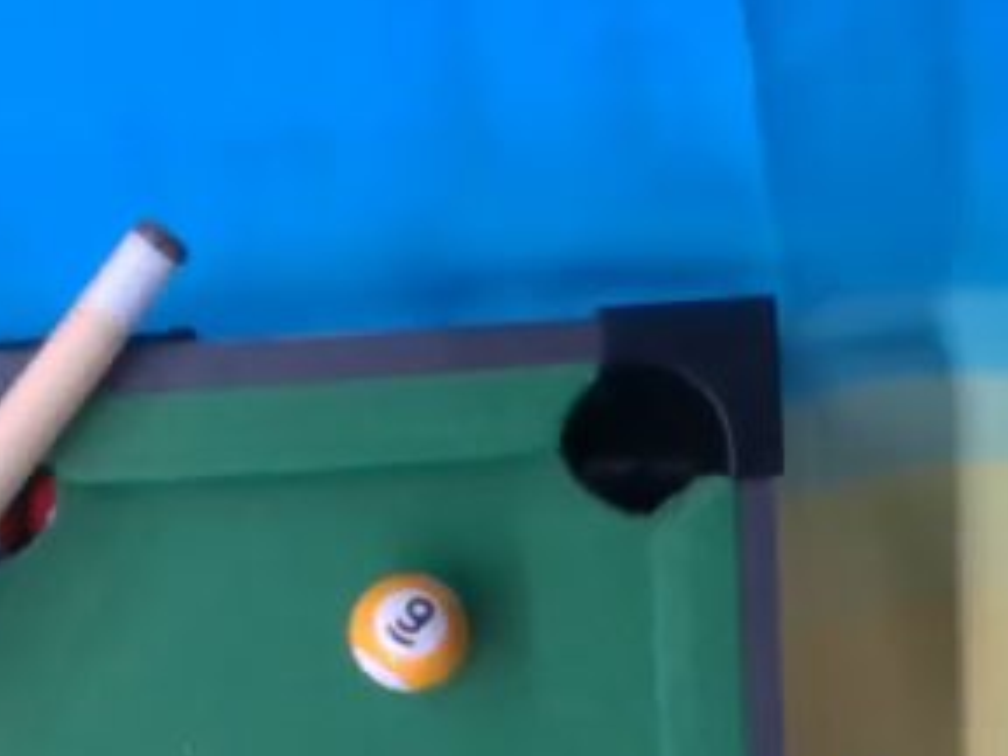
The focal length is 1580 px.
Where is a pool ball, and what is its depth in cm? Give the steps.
Position in the image: (404, 631)
Edges: (351, 633), (467, 633)
Apparent size = 467 − 351 = 116 px
Real size ≈ 2.4 cm
Distance = focal length × real size / apparent size = 1580 × 2.4 / 116 = 32.7 cm
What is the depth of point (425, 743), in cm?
36.4
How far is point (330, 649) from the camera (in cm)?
35.8
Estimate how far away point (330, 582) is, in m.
0.355
